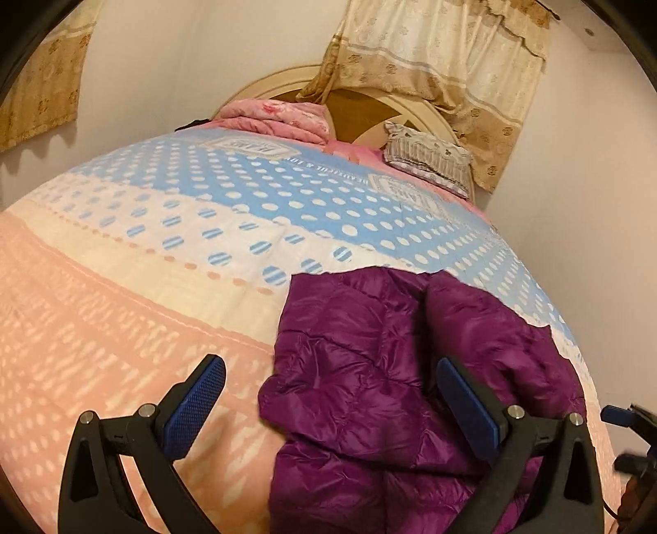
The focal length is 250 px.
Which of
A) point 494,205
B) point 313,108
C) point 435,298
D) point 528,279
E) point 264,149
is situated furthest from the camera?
point 494,205

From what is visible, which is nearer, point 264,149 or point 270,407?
point 270,407

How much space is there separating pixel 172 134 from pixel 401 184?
3.246 ft

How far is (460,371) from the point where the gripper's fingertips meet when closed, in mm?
68

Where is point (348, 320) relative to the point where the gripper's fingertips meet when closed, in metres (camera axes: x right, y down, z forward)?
(0.017, -0.001, 0.091)

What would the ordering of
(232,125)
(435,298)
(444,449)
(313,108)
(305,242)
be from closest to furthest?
(444,449), (435,298), (305,242), (232,125), (313,108)

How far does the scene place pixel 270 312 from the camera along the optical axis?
247 mm

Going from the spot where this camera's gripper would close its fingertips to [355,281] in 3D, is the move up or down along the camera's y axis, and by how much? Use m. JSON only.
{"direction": "up", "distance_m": 0.037}

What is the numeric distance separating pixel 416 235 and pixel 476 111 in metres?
1.50

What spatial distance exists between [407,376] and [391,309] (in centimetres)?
9.0

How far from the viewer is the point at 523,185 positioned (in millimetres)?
1397

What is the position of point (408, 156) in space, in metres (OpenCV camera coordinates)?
(0.440, -0.704, 1.233)

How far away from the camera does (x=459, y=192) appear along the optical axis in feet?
4.15

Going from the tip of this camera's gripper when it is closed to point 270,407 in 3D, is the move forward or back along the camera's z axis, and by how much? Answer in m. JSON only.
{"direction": "forward", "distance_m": 0.025}

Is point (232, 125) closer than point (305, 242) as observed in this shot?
No

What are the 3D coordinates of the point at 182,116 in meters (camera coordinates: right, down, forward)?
(-1.088, -1.234, 1.319)

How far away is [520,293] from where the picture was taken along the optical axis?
508 mm

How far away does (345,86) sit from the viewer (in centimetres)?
118.2

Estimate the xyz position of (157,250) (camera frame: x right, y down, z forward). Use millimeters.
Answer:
(-217, -40, 261)

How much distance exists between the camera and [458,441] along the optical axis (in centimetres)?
14.5

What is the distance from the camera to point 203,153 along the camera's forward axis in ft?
1.99

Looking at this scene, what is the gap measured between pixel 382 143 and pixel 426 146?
295mm

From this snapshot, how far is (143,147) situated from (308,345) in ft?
2.81

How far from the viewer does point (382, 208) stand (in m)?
0.60

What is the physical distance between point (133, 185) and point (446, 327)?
1.901 feet

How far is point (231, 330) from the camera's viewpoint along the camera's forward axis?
0.708 ft

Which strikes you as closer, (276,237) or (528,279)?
(276,237)
